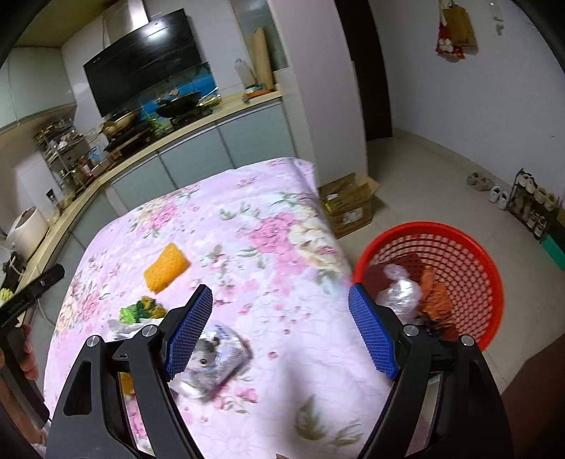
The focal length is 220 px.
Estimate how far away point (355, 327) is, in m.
0.18
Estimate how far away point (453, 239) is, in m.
0.24
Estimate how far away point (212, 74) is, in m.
1.25
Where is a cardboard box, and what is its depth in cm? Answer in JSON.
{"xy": [346, 200], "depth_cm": 106.2}
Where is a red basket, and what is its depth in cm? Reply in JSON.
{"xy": [462, 263], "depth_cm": 23.8}
